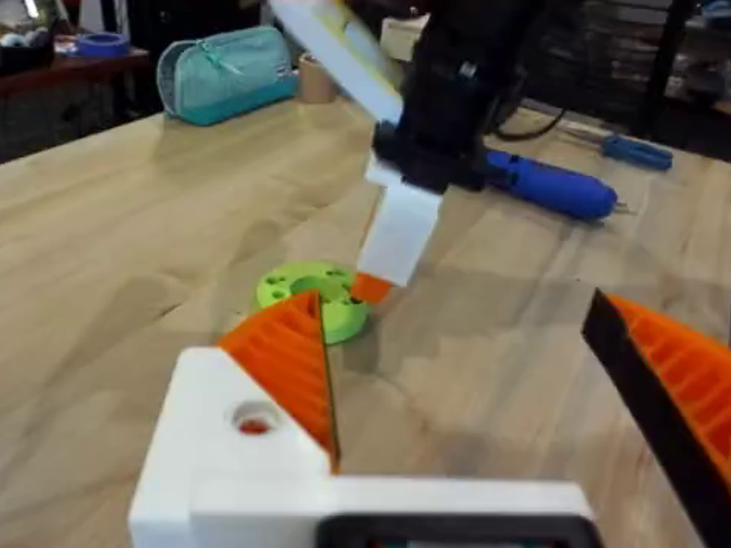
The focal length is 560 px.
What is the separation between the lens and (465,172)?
31.8 cm

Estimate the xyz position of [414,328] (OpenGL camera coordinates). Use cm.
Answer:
(3.9, -4.3, -45.2)

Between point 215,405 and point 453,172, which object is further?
point 453,172

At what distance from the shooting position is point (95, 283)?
17.56 inches

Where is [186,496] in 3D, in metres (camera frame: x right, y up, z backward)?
(-0.028, -0.035, -0.087)

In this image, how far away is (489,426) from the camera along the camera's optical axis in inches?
14.83

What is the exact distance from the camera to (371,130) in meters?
0.802

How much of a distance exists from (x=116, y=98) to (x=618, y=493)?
2.010m

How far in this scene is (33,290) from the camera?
42.9 cm

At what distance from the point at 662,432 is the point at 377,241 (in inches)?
8.57

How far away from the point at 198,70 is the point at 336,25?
47.9cm

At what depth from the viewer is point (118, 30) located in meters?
1.755

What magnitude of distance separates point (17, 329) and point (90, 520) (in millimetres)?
176

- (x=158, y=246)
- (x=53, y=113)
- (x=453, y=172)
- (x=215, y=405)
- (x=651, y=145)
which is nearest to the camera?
(x=215, y=405)

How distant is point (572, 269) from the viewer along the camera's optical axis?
1.829 ft

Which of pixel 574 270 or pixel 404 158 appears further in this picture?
pixel 574 270

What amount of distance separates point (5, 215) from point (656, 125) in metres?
1.724

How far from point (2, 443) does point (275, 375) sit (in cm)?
28.4

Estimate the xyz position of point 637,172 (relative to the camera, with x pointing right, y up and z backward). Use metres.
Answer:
(0.364, 0.137, -0.784)

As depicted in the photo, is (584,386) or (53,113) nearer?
(584,386)

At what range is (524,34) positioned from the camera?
30.3cm

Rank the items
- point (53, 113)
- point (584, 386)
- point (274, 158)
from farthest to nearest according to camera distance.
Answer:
point (53, 113)
point (274, 158)
point (584, 386)

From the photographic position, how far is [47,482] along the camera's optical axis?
0.300m
